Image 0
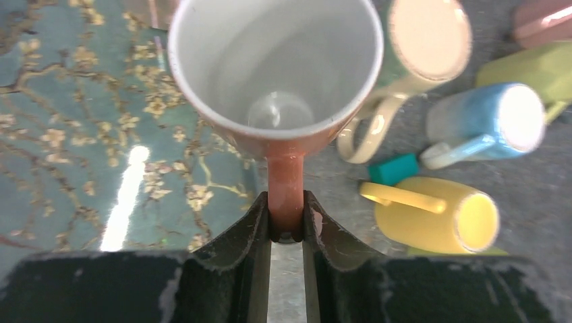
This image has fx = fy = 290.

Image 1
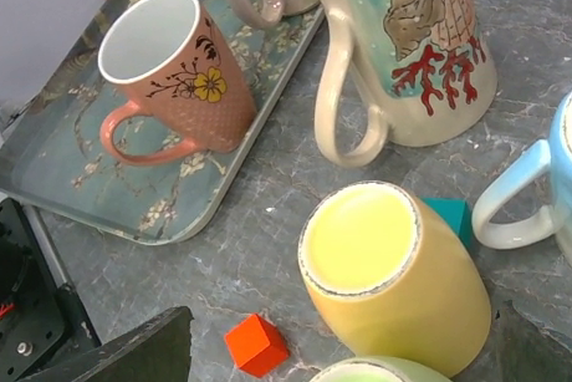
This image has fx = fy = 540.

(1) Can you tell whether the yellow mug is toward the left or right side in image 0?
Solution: Right
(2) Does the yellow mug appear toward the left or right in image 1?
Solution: Right
